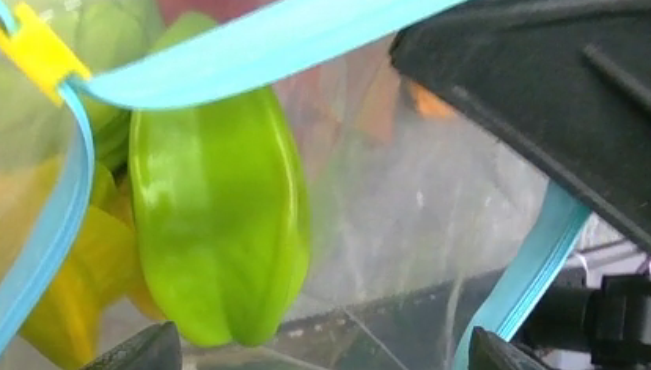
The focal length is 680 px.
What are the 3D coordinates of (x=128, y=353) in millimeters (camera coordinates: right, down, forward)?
(-35, 30, 120)

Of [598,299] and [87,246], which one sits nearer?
[87,246]

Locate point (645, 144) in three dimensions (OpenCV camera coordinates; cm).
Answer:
(6.7, -0.9, 14.1)

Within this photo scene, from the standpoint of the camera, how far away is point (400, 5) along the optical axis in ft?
0.40

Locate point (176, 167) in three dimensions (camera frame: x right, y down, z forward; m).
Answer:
(-0.039, -0.004, 0.181)

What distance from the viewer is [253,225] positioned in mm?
184

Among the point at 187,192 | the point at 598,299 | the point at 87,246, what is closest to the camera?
the point at 187,192

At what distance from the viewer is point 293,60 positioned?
0.391 ft

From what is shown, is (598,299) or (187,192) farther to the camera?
(598,299)

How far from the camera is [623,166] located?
0.14 m

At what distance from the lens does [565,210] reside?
0.17 meters

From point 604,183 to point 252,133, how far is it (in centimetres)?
8.6

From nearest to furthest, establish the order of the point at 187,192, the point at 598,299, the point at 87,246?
the point at 187,192
the point at 87,246
the point at 598,299

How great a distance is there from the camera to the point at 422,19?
0.13m

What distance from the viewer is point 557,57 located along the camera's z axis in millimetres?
134

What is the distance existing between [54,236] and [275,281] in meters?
0.07

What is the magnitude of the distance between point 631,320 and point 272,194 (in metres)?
0.46

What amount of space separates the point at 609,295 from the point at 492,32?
1.612ft

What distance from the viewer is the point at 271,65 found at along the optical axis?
11.8 cm

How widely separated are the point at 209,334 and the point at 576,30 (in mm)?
125

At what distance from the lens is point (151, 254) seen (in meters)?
0.18
